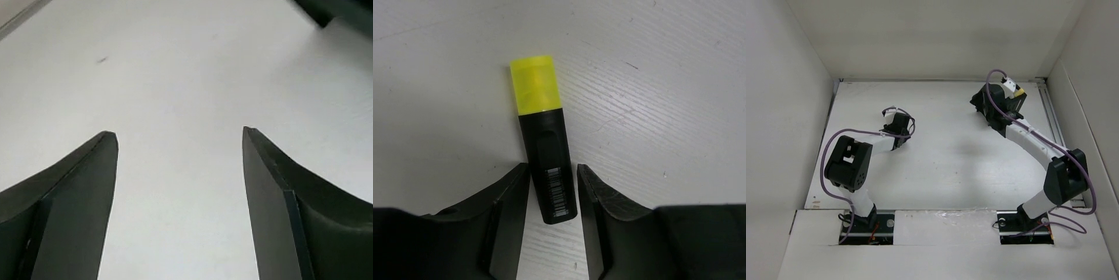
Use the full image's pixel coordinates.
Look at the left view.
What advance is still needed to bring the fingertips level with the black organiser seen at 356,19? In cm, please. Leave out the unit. 6.5
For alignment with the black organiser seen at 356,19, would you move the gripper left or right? right
